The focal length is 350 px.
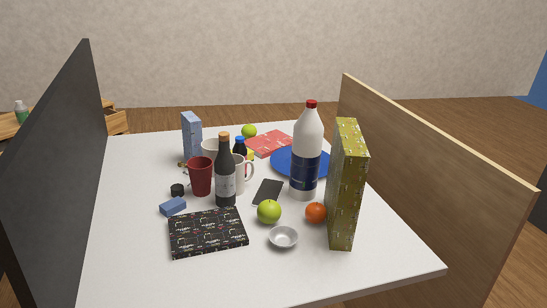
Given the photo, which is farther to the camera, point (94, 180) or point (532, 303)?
point (532, 303)

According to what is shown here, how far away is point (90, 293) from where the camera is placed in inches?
30.12

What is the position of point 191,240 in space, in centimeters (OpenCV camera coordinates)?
(-20.6, 21.8, 89.0)

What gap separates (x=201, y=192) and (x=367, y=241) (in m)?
0.504

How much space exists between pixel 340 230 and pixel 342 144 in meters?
0.221

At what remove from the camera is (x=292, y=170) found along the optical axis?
3.487 feet

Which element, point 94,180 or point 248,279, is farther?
point 94,180

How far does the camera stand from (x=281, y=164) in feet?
4.161

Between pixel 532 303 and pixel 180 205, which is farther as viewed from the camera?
pixel 532 303

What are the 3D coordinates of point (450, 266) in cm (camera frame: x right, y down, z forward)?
(55.2, 35.2, 110.1)

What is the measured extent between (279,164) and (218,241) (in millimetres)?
442

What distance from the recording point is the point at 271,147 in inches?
52.96

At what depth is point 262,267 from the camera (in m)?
0.851

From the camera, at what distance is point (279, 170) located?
1.202 metres

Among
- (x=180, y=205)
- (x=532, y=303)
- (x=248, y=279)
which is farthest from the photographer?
(x=532, y=303)

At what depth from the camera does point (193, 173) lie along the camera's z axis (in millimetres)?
1033

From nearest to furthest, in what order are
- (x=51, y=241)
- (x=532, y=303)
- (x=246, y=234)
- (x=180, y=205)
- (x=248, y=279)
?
1. (x=51, y=241)
2. (x=248, y=279)
3. (x=246, y=234)
4. (x=180, y=205)
5. (x=532, y=303)

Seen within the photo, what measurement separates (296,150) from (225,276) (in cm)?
39.7

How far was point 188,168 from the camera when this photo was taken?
3.391 ft

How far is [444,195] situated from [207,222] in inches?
28.49

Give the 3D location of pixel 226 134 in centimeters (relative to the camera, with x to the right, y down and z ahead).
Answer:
(-12.8, -5.4, 95.2)

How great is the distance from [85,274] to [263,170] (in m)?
0.622

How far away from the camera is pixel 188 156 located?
4.053 ft
